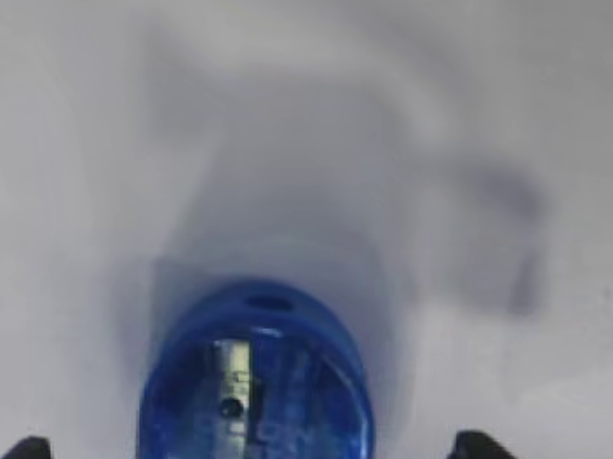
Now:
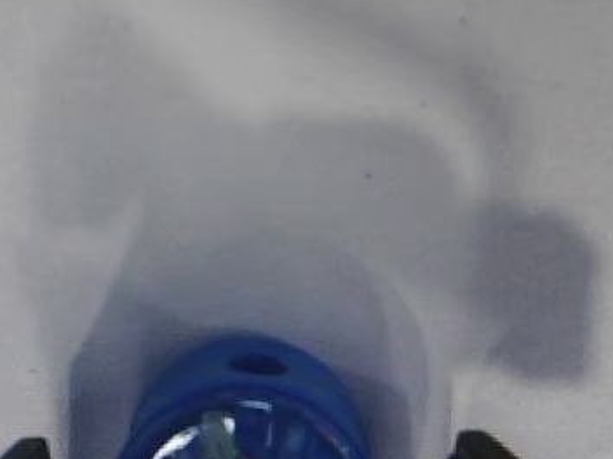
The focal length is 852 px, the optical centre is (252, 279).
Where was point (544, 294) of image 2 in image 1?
[526, 247]
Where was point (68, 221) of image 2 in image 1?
[107, 177]
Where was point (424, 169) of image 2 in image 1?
[419, 133]
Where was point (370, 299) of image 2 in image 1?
[371, 250]
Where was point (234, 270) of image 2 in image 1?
[251, 222]
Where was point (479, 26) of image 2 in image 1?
[469, 7]
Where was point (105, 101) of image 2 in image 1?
[141, 71]
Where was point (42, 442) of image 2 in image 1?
on the gripper
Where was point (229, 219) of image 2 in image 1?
[247, 177]
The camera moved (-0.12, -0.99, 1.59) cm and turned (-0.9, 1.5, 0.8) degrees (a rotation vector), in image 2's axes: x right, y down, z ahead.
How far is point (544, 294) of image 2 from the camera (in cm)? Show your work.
In image 1: (526, 247)
Lens distortion: small
With the camera's turn undone = (526, 247) rotated by (0.9, -1.5, -0.8) degrees = (501, 230)
Shift in y = 230 - 294 = -64 px
Pixels from centre = 230 - 279 = -49 px
Depth = (focal length * move down - pixels from centre * move ahead) / shift = (852 * (-0.99) - (-49) * 1.59) / (-64) = (-843.48 - (-77.91)) / (-64) = -765.57 / (-64) = 12.0 cm
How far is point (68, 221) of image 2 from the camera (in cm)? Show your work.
In image 1: (107, 177)
Lens distortion: small
With the camera's turn undone = (107, 177) rotated by (0.9, -1.5, -0.8) degrees = (82, 165)
Shift in y = 165 - 221 = -56 px
Pixels from centre = 165 - 279 = -114 px
Depth = (focal length * move down - pixels from centre * move ahead) / shift = (852 * (-0.99) - (-114) * 1.59) / (-56) = (-843.48 - (-181.26)) / (-56) = -662.22 / (-56) = 11.8 cm
